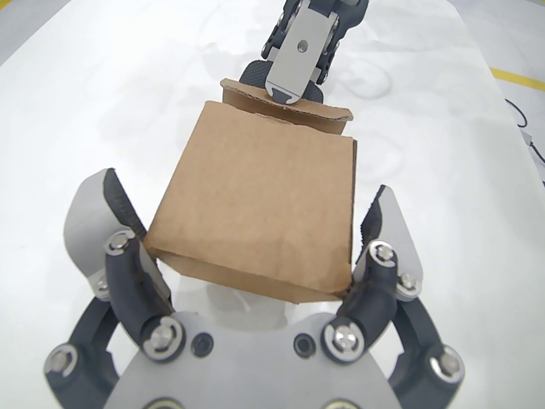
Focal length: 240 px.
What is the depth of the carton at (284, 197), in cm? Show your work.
Real size ≈ 8.0 cm
Edges: (175, 170), (352, 214)
Apparent size = sqrt((352 - 175)^2 + (214 - 170)^2) = 182 px
Depth = focal length * real size / apparent size = 240 * 8.0 / 182 = 10.5 cm
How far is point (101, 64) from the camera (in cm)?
24.5
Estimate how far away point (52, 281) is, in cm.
14.3
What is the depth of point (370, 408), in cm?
4.5
